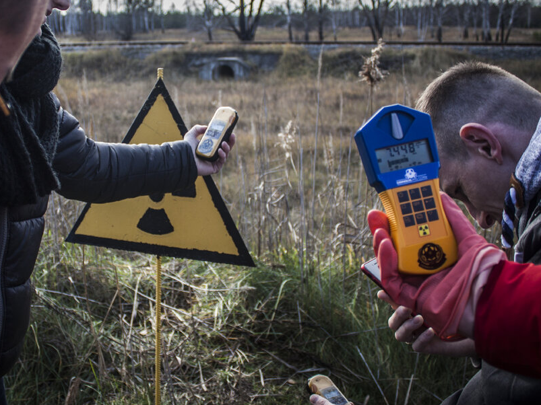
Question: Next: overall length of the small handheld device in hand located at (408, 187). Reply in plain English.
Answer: The overall length of the small handheld device in hand located at (408, 187) works out to 15.4 cm.

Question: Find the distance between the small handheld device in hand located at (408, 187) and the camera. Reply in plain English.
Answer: The small handheld device in hand located at (408, 187) is at a depth of 53.9 cm.

